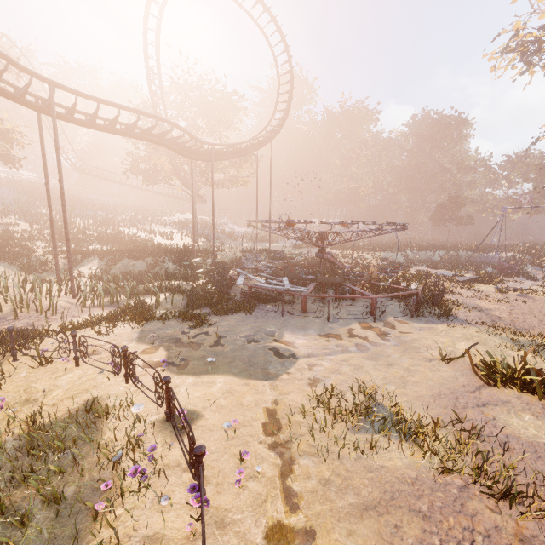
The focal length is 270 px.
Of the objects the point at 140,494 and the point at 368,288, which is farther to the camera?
the point at 368,288

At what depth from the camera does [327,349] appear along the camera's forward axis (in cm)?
895

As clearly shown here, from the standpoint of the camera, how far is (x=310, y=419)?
565cm

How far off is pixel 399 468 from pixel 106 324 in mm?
10208

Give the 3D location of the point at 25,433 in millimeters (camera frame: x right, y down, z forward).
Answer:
(-4841, 3152, 5352)

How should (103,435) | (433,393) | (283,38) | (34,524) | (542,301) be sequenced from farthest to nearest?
(283,38), (542,301), (433,393), (103,435), (34,524)

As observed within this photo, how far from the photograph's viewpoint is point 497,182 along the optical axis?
61.4 metres

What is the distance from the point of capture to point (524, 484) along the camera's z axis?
13.3ft

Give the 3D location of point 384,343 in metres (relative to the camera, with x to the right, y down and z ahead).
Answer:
(3.95, 2.51, 9.61)

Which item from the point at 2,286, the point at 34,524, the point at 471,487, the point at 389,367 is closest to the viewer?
the point at 34,524

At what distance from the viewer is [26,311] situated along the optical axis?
441 inches

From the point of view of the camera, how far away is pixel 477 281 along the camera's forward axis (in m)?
20.8

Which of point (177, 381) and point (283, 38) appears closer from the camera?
point (177, 381)

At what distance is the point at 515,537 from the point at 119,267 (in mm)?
23691

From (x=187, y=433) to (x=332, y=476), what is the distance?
2418 mm

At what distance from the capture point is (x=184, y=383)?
22.5 ft

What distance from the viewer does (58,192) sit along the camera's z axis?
47969 millimetres

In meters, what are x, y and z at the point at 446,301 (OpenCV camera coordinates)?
(9.03, 1.48, 14.12)

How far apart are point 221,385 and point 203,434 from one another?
1.67 meters

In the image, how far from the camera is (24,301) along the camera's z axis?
11852 millimetres

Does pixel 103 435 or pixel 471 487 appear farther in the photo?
pixel 103 435

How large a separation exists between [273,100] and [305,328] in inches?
2892

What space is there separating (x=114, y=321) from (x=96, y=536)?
28.7 ft
